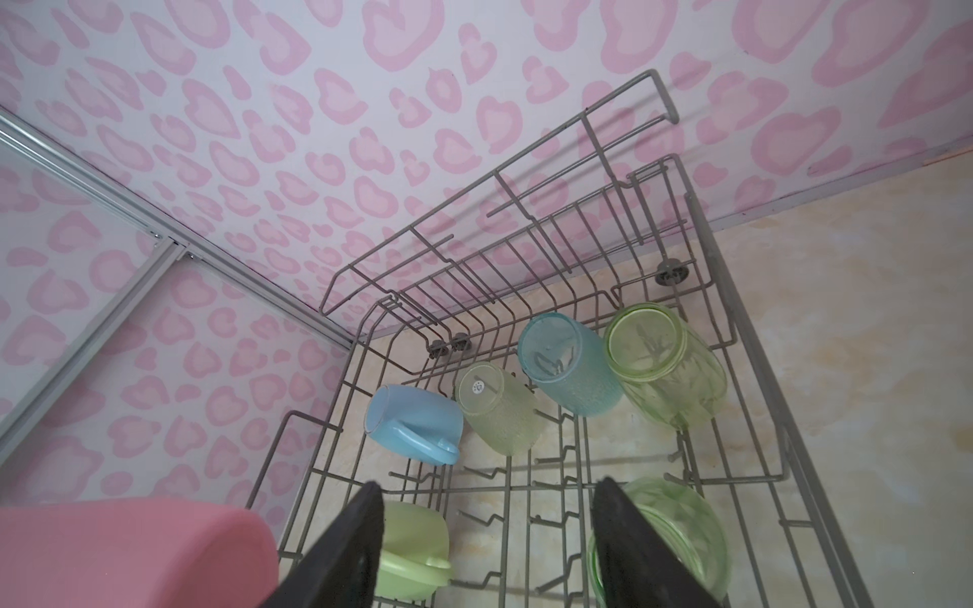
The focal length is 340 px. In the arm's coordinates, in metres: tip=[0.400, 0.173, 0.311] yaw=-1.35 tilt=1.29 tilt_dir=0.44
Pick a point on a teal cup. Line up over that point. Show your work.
Teal cup: at (566, 369)
Spot straight below the gripper: (702, 592)
Gap right in the image: about -0.020 m
Gap up in the image: about 0.124 m
Image right, in the arm's axes = (cos(yaw), sin(yaw)) = (cos(-1.35), sin(-1.35)) = (0.219, -0.976)
Image up, in the arm's axes = (-sin(yaw), cos(yaw)) = (0.976, 0.219)
Move = gap right * image right + gap up * image up = -0.020 * (0.219, -0.976) + 0.124 * (0.976, 0.219) = (0.117, 0.047) m
Goal = tip + move = (0.400, 0.173) + (0.117, 0.047) = (0.517, 0.220) m
Length of the move = sqrt(0.117^2 + 0.047^2) = 0.126 m
Already lined up (within 0.02 m)? 0.126 >= 0.02, so no
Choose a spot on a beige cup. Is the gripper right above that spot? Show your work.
Beige cup: at (497, 416)
Spot straight below the gripper: (702, 592)
Gap right in the image: about -0.110 m
Gap up in the image: about 0.126 m
Image right, in the arm's axes = (cos(yaw), sin(yaw)) = (cos(-1.35), sin(-1.35)) = (0.219, -0.976)
Image up, in the arm's axes = (-sin(yaw), cos(yaw)) = (0.976, 0.219)
Move = gap right * image right + gap up * image up = -0.110 * (0.219, -0.976) + 0.126 * (0.976, 0.219) = (0.099, 0.135) m
Goal = tip + move = (0.400, 0.173) + (0.099, 0.135) = (0.499, 0.308) m
Length of the move = sqrt(0.099^2 + 0.135^2) = 0.167 m
Lined up (within 0.02 m)? 0.167 >= 0.02, so no
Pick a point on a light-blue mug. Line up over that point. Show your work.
Light-blue mug: at (413, 423)
Spot straight below the gripper: (702, 592)
Gap right in the image: about -0.231 m
Gap up in the image: about 0.154 m
Image right, in the arm's axes = (cos(yaw), sin(yaw)) = (cos(-1.35), sin(-1.35)) = (0.219, -0.976)
Image up, in the arm's axes = (-sin(yaw), cos(yaw)) = (0.976, 0.219)
Move = gap right * image right + gap up * image up = -0.231 * (0.219, -0.976) + 0.154 * (0.976, 0.219) = (0.100, 0.259) m
Goal = tip + move = (0.400, 0.173) + (0.100, 0.259) = (0.500, 0.432) m
Length of the move = sqrt(0.100^2 + 0.259^2) = 0.278 m
Already lined up (within 0.02 m)? 0.278 >= 0.02, so no
